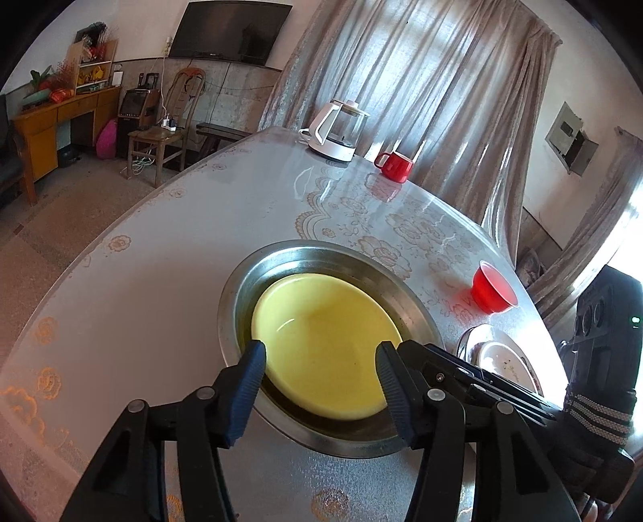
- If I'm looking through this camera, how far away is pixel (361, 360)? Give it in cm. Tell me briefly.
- Close to 19.6 cm.
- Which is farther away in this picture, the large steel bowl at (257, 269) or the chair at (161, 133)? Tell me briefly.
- My answer is the chair.
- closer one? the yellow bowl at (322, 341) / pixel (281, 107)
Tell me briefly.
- The yellow bowl at (322, 341) is closest.
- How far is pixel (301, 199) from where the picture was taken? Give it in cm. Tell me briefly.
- 38.3 cm from the camera.
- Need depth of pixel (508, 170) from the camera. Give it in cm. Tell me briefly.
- It's 139.7 cm away.
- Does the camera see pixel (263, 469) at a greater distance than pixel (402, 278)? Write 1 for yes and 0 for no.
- 0
